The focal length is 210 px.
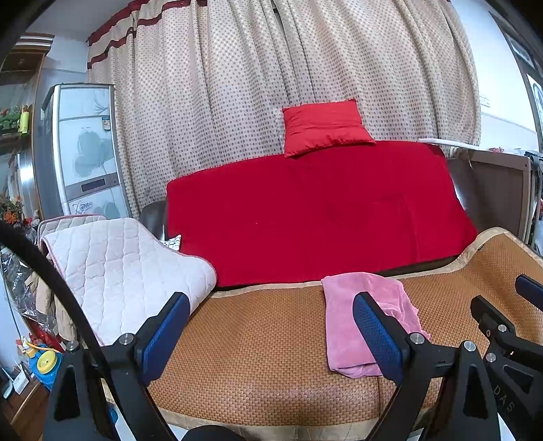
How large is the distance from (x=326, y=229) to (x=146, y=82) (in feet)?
4.673

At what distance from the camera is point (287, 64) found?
0.980 metres

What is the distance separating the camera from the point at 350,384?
311 mm

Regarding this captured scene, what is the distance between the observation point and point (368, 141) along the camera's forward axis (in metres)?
0.827

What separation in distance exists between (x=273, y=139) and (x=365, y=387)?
1125 millimetres

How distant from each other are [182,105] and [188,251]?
86.6 cm

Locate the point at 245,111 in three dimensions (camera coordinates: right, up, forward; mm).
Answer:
(-144, 606, 1074)

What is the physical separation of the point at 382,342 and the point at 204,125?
4.180ft

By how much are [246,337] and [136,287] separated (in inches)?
17.64

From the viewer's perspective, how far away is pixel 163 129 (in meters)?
1.125

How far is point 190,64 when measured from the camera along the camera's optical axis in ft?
3.241

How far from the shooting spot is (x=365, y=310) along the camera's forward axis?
3.77 inches

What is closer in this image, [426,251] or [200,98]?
[426,251]

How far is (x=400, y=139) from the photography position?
0.969m

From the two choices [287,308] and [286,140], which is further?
[286,140]

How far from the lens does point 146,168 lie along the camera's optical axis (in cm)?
120.1

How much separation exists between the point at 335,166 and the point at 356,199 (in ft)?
0.549

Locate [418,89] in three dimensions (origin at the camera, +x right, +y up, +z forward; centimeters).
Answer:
(83.9, 77.4, 83.4)

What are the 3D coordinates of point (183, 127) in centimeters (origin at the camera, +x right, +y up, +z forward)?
(-52.5, 56.8, 112.0)

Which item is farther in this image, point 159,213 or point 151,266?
point 159,213

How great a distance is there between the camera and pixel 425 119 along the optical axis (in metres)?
0.881
